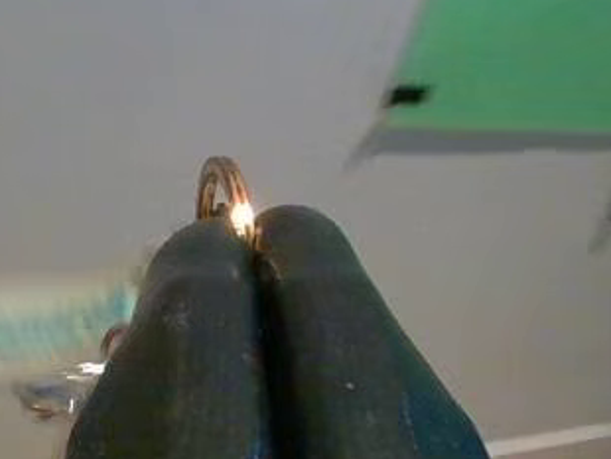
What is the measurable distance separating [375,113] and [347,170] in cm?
5.3

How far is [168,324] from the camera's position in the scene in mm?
66

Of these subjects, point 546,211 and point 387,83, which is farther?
point 546,211

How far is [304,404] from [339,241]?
0.028 metres

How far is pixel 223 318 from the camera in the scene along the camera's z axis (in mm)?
67

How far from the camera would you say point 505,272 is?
83.2cm

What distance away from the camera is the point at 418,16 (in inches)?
23.37

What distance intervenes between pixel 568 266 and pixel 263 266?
0.828 m

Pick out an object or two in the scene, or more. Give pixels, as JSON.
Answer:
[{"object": "key ring", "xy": [221, 184]}]

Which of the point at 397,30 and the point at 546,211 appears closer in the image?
the point at 397,30

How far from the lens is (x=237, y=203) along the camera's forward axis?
0.327 ft

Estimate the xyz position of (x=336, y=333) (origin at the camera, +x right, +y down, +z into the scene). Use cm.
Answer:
(0.2, 0.9, 6.9)

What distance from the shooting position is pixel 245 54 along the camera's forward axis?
55.3 cm

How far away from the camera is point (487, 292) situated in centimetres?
83.8

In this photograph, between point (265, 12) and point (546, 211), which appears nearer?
point (265, 12)

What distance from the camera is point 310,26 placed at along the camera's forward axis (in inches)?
22.09

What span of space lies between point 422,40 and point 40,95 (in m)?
0.284

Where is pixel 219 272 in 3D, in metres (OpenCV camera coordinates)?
(-0.008, 0.004, 0.073)
